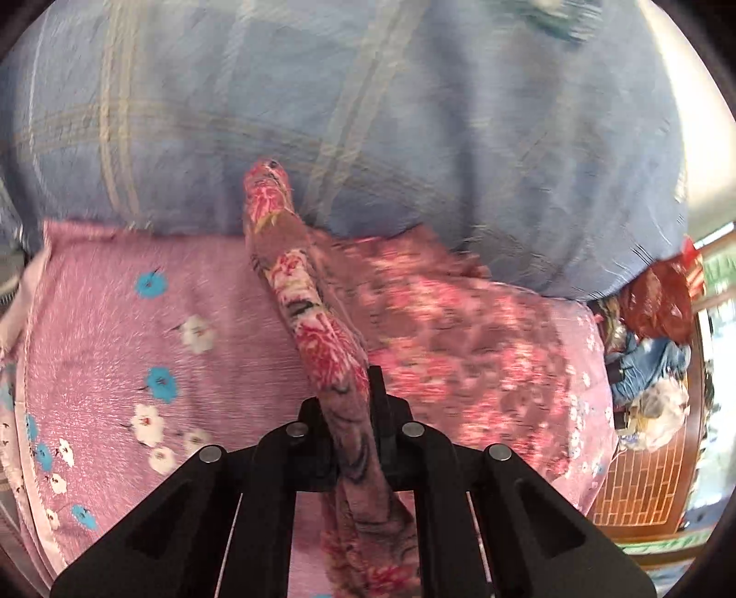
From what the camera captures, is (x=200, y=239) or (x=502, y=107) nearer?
(x=502, y=107)

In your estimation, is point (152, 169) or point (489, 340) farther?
point (489, 340)

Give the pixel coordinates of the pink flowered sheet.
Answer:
(106, 331)

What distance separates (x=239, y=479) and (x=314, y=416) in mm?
32

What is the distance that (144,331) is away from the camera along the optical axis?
6.70 inches

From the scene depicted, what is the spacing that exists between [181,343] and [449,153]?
0.26 meters

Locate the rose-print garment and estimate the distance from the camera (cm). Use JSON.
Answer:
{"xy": [440, 331], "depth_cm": 24.0}

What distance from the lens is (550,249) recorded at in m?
0.33

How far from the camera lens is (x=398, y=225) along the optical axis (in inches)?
10.35

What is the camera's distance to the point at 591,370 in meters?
0.46

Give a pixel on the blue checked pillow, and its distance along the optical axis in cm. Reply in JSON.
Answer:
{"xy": [368, 114], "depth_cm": 15.9}

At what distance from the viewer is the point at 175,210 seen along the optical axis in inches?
7.37

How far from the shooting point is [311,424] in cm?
8.2

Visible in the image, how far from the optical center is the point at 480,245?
31.1 cm

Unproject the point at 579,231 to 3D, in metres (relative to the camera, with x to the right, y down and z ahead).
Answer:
(0.306, -0.100, 0.291)

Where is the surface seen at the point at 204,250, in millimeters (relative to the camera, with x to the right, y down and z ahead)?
(-130, -46, 215)

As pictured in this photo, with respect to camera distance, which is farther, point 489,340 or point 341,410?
point 489,340

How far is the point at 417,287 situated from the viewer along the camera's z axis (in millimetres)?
246

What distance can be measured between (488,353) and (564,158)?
0.702 ft

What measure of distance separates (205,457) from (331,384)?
0.04 metres
